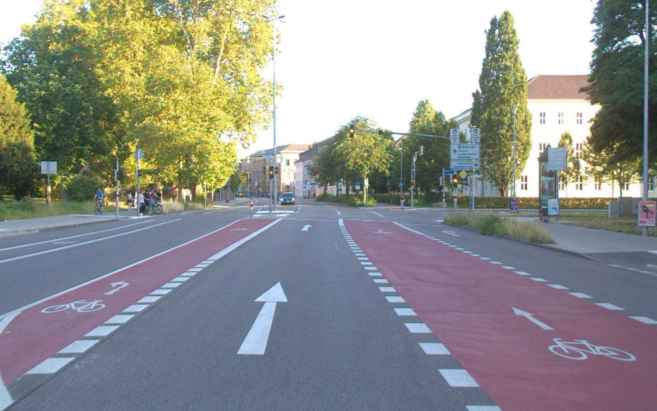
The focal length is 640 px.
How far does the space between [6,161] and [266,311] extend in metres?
56.7

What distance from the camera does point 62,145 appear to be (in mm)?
73110

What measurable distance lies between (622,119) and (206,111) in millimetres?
39641

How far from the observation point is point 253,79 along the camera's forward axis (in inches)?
2749

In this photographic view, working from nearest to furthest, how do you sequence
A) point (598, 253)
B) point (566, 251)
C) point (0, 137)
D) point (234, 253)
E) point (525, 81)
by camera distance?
1. point (234, 253)
2. point (598, 253)
3. point (566, 251)
4. point (0, 137)
5. point (525, 81)

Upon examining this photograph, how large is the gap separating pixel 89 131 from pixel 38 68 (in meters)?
8.70

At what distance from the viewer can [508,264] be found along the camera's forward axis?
14559 mm

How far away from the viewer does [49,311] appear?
8.11 metres

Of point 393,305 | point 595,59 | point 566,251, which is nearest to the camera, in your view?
point 393,305

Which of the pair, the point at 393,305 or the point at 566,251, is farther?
the point at 566,251

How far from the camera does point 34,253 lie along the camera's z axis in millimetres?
16248

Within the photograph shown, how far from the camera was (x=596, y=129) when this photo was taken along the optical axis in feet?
106

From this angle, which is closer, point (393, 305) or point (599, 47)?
point (393, 305)

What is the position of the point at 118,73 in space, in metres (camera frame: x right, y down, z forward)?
(-21.11, -12.63, 63.62)

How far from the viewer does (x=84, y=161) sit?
244ft

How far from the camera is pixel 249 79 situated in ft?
227

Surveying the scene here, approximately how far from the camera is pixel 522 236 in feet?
77.3

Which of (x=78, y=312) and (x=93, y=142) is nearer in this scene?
(x=78, y=312)

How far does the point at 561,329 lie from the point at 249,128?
65.4 metres

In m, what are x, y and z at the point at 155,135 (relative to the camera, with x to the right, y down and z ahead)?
(-15.19, -5.85, 55.67)

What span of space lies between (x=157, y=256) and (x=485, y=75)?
213 feet

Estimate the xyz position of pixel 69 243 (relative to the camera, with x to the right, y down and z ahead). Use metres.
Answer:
(-7.93, 1.11, 19.35)

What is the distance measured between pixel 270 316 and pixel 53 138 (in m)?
72.6
